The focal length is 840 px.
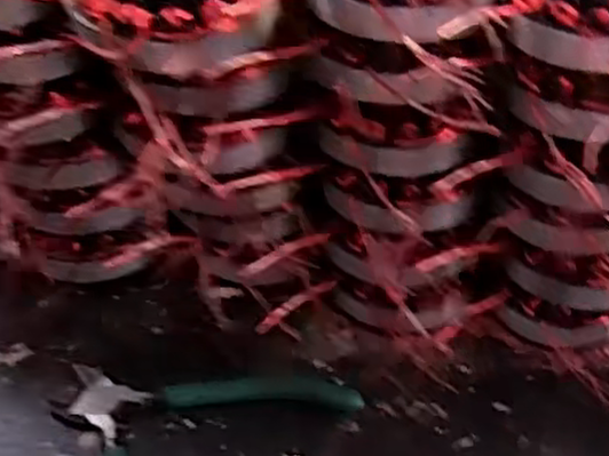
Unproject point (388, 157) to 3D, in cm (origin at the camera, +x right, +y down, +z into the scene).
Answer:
(4.1, -3.3, 40.4)

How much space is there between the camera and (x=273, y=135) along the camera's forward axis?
1.418ft

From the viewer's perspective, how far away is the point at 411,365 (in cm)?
44.5

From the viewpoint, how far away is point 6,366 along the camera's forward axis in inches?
18.56

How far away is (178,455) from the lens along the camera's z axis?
42.3cm

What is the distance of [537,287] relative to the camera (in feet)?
1.399

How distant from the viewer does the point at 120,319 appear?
49.2 cm

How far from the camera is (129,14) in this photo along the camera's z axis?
36.8 centimetres

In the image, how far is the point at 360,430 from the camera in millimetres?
424

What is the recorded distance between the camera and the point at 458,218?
1.405 ft
